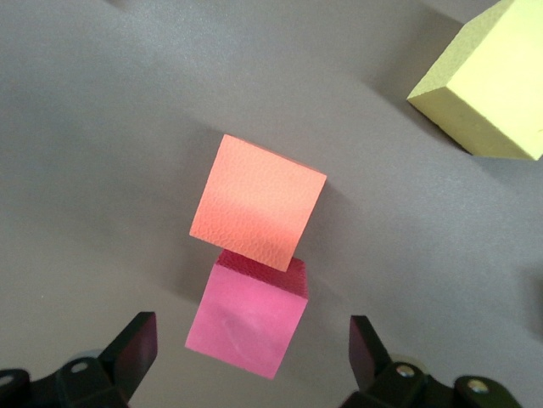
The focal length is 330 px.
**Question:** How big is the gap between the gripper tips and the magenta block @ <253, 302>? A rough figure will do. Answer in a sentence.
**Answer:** I estimate 31 mm.

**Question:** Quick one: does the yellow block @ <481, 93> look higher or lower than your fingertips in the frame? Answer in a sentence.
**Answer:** In the frame, the yellow block @ <481, 93> appears higher than the fingertips.

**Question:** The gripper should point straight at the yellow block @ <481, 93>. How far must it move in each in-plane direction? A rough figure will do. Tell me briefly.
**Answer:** 117 mm right and 120 mm up in the gripper's frame.

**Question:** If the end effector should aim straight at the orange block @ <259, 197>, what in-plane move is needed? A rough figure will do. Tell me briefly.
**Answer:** Roughly 2 mm right and 66 mm up.

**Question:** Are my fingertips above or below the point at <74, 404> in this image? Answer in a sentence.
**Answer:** In the image, the fingertips are above the point at <74, 404>.

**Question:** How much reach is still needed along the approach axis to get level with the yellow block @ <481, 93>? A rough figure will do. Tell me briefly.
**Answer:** About 14 mm.

